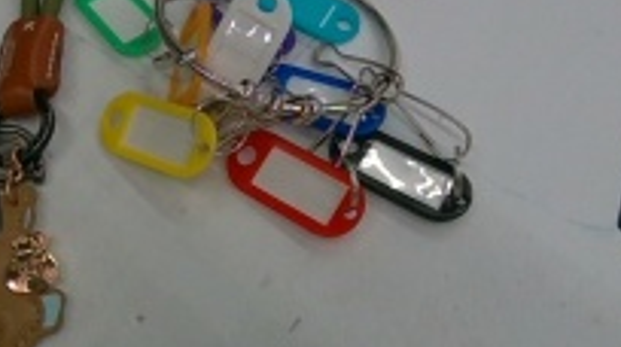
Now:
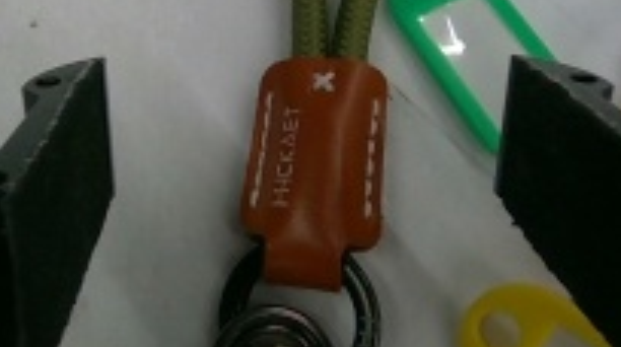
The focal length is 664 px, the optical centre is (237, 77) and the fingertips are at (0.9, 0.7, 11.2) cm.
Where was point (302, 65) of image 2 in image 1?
[20, 22]
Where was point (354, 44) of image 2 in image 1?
[49, 12]
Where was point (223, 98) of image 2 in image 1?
out of view
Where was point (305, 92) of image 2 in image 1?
[20, 32]
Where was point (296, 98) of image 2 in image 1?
[16, 36]
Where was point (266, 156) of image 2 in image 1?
[2, 64]
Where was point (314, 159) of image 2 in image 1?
[24, 60]
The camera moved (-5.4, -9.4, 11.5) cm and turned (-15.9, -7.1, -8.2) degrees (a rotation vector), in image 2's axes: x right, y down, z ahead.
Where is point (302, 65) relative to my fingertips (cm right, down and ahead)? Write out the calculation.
In image 1: (20, 22)
Lens distortion: small
Without the rotation = (20, 22) rotated by (15.9, 7.1, 8.2) degrees = (120, -194)
Shift in y = -194 − 65 = -259 px
Pixels from centre = -194 − 77 = -271 px
Depth = (focal length × move down − pixels from centre × move ahead) ÷ shift = (664 × (-9.4) − (-271) × 11.5) ÷ (-259) = (-6241.6 − (-3116.5)) ÷ (-259) = -3125.1 ÷ (-259) = 12.1 cm
Right of the camera = (x − centre x) × depth ÷ focal length = (302 − 237) × 12.1 ÷ 664 = 1.2 cm
Down from the camera = (y − centre y) × depth ÷ focal length = (65 − 77) × 12.1 ÷ 664 = -0.2 cm
Offset = (right, down, depth) − fingertips = (1.2, -0.2, 12.1) − (0.9, 0.7, 11.2) = (0.3, -0.9, 0.9) cm
Between the fingers? maybe
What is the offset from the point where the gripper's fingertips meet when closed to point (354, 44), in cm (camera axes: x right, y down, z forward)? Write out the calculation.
In image 1: (49, 12)
Lens distortion: small
Without the rotation = (49, 12) rotated by (15.9, 7.1, 8.2) degrees = (150, -202)
Shift in y = -202 − 44 = -246 px
Pixels from centre = -202 − 77 = -279 px
Depth = (focal length × move down − pixels from centre × move ahead) ÷ shift = (664 × (-9.4) − (-279) × 11.5) ÷ (-246) = (-6241.6 − (-3208.5)) ÷ (-246) = -3033.1 ÷ (-246) = 12.3 cm
Right of the camera = (x − centre x) × depth ÷ focal length = (354 − 237) × 12.3 ÷ 664 = 2.2 cm
Down from the camera = (y − centre y) × depth ÷ focal length = (44 − 77) × 12.3 ÷ 664 = -0.6 cm
Offset = (right, down, depth) − fingertips = (2.2, -0.6, 12.3) − (0.9, 0.7, 11.2) = (1.3, -1.3, 1.1) cm
Between the fingers? maybe
